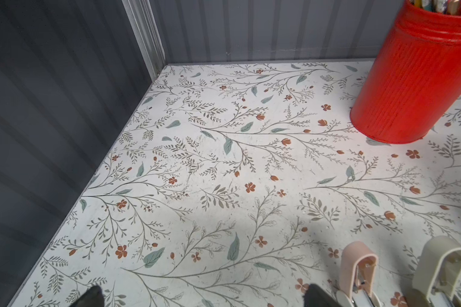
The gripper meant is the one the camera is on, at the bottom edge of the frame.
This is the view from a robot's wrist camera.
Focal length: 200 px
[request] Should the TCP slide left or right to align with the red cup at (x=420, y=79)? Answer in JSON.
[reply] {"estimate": "right"}
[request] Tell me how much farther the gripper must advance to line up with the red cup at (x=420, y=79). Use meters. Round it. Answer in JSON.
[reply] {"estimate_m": 0.20}
